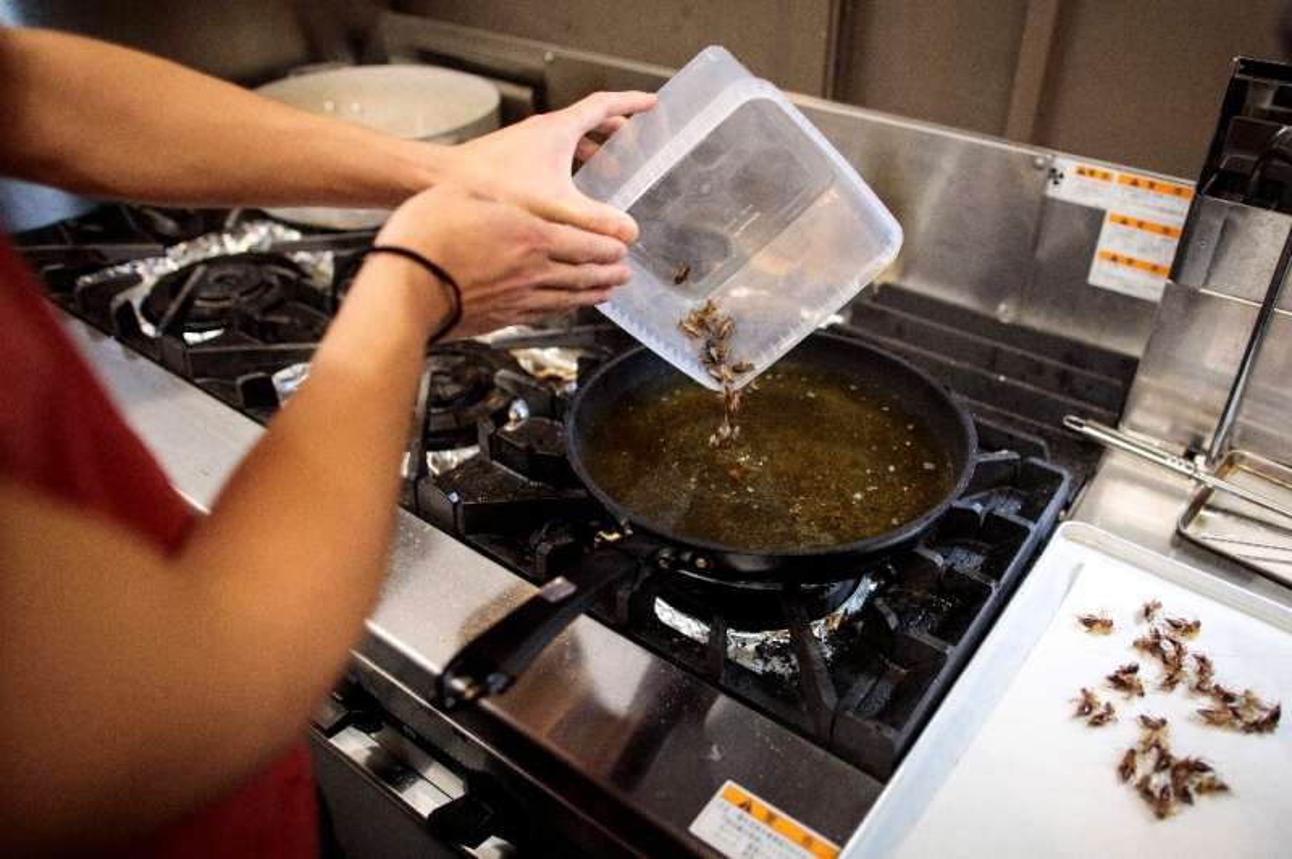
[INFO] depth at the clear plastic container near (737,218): 107.5 cm.
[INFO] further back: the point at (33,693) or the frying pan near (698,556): The frying pan near (698,556).
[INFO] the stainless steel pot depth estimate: 157.5 cm.
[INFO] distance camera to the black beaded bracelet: 84.6 cm.
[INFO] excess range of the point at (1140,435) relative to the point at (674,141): 16.9 cm.
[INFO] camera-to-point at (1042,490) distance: 111.5 cm.
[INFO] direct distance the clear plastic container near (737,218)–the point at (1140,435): 38.9 cm.
